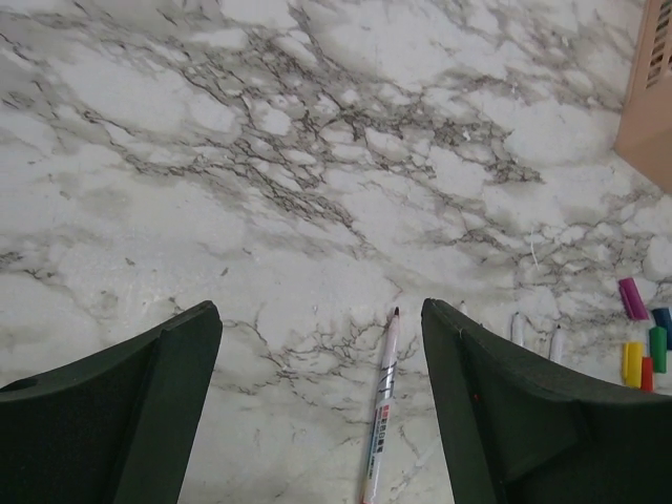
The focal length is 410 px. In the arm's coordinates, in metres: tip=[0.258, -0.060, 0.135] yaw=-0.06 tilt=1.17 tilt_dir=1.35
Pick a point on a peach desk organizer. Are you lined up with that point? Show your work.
Peach desk organizer: pixel (645, 131)
Where the gripper would land, going straight down: (259, 334)
Gap right in the picture ≈ 0.368 m
Gap up in the picture ≈ 0.205 m
Picture right, in the arm's axes = (cos(yaw), sin(yaw)) = (cos(-0.06), sin(-0.06)) = (0.998, -0.060)
Picture up, in the arm's axes = (-sin(yaw), cos(yaw)) = (0.060, 0.998)
Move = gap right · picture right + gap up · picture up = 0.368 · (0.998, -0.060) + 0.205 · (0.060, 0.998) = (0.380, 0.183) m
Target = tip + move = (0.258, -0.060) + (0.380, 0.183) = (0.638, 0.123) m
Length of the move = √(0.380² + 0.183²) = 0.422 m
Lined up (within 0.02 m)? 0.422 ≥ 0.02, so no
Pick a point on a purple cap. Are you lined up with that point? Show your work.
Purple cap: pixel (635, 309)
Where the gripper would land, going straight down: (259, 334)
Gap right in the picture ≈ 0.347 m
Gap up in the picture ≈ 0.030 m
Picture right, in the arm's axes = (cos(yaw), sin(yaw)) = (cos(-0.06), sin(-0.06)) = (0.998, -0.060)
Picture up, in the arm's axes = (-sin(yaw), cos(yaw)) = (0.060, 0.998)
Move = gap right · picture right + gap up · picture up = 0.347 · (0.998, -0.060) + 0.030 · (0.060, 0.998) = (0.348, 0.009) m
Target = tip + move = (0.258, -0.060) + (0.348, 0.009) = (0.606, -0.051) m
Length of the move = √(0.348² + 0.009²) = 0.348 m
Lined up (within 0.02 m)? 0.348 ≥ 0.02, so no
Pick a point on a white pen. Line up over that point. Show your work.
White pen: pixel (389, 368)
Where the gripper would land, going straight down: (259, 334)
Gap right in the picture ≈ 0.087 m
Gap up in the picture ≈ -0.021 m
Picture right, in the arm's axes = (cos(yaw), sin(yaw)) = (cos(-0.06), sin(-0.06)) = (0.998, -0.060)
Picture up, in the arm's axes = (-sin(yaw), cos(yaw)) = (0.060, 0.998)
Move = gap right · picture right + gap up · picture up = 0.087 · (0.998, -0.060) + (-0.021) · (0.060, 0.998) = (0.086, -0.026) m
Target = tip + move = (0.258, -0.060) + (0.086, -0.026) = (0.344, -0.086) m
Length of the move = √(0.086² + (-0.026)²) = 0.090 m
Lined up before the move (within 0.02 m)? 0.090 ≥ 0.02, so no
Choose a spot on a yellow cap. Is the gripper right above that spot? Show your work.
Yellow cap: pixel (633, 351)
Where the gripper would land, going straight down: (259, 334)
Gap right in the picture ≈ 0.334 m
Gap up in the picture ≈ -0.008 m
Picture right, in the arm's axes = (cos(yaw), sin(yaw)) = (cos(-0.06), sin(-0.06)) = (0.998, -0.060)
Picture up, in the arm's axes = (-sin(yaw), cos(yaw)) = (0.060, 0.998)
Move = gap right · picture right + gap up · picture up = 0.334 · (0.998, -0.060) + (-0.008) · (0.060, 0.998) = (0.333, -0.028) m
Target = tip + move = (0.258, -0.060) + (0.333, -0.028) = (0.591, -0.088) m
Length of the move = √(0.333² + (-0.028)²) = 0.334 m
Lined up (within 0.02 m)? 0.334 ≥ 0.02, so no
